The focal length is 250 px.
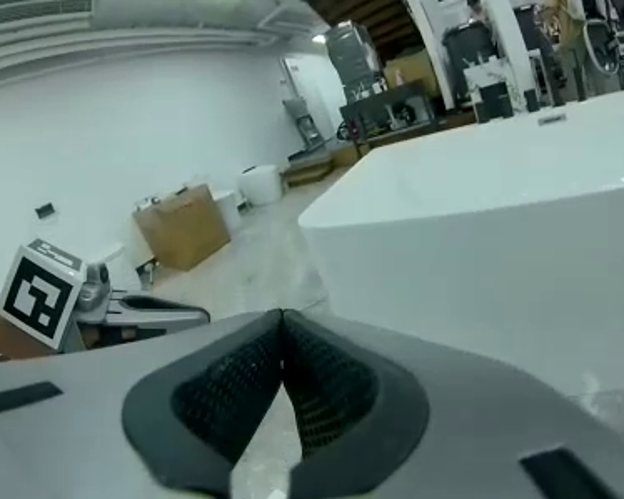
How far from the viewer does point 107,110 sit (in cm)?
196.9

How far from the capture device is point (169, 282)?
6.760 feet

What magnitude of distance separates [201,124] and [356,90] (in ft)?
6.96

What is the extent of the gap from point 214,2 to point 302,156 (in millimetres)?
2823

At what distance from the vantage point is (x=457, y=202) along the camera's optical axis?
85.4cm

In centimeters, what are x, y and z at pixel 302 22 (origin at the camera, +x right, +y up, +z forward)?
(-8.6, 393.7, 329.1)

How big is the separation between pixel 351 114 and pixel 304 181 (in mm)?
1229

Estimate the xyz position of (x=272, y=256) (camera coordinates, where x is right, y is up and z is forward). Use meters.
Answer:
(-0.288, -0.054, 1.869)

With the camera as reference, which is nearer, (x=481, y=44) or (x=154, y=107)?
(x=481, y=44)

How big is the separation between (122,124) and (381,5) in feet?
13.24

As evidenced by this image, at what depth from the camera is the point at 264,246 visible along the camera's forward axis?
6.813 ft

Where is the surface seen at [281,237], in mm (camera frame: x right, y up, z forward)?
(-259, 95, 2130)

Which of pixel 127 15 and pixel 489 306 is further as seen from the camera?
pixel 127 15

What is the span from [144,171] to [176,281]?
140.4 centimetres

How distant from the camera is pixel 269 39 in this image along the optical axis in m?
3.22

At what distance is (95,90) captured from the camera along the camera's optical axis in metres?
1.81

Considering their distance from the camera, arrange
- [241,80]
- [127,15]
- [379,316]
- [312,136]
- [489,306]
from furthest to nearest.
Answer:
[312,136] → [241,80] → [127,15] → [379,316] → [489,306]

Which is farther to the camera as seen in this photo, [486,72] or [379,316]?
[486,72]

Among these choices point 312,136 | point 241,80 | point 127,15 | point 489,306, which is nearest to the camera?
point 489,306

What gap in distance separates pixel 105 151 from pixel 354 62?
329.6cm

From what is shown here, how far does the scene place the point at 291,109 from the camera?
4032 mm

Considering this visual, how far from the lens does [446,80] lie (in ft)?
7.93

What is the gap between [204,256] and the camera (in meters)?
2.27
